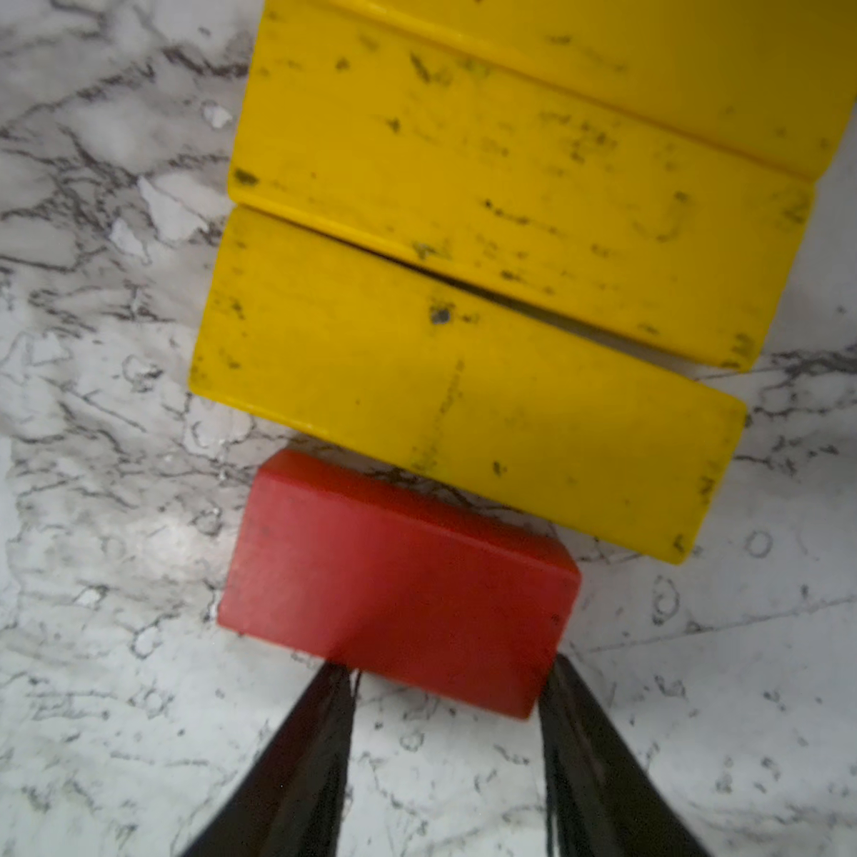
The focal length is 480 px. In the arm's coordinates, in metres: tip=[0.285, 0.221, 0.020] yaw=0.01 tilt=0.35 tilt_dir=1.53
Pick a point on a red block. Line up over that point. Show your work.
Red block: at (397, 586)
Spot straight below the gripper: (453, 691)
Gap right in the picture ≈ -0.010 m
Gap up in the picture ≈ 0.023 m
Picture right, in the arm's axes = (cos(yaw), sin(yaw)) = (cos(0.01), sin(0.01)) = (1.000, 0.010)
Picture up, in the arm's axes = (-sin(yaw), cos(yaw)) = (-0.010, 1.000)
Move = gap right * picture right + gap up * picture up = -0.010 * (1.000, 0.010) + 0.023 * (-0.010, 1.000) = (-0.010, 0.023) m
New position = tip + move = (0.285, 0.221) + (-0.010, 0.023) = (0.275, 0.244) m
Distance to move = sqrt((-0.010)^2 + 0.023^2) = 0.025 m
Lined up to begin with (within 0.02 m)? 0.025 >= 0.02, so no
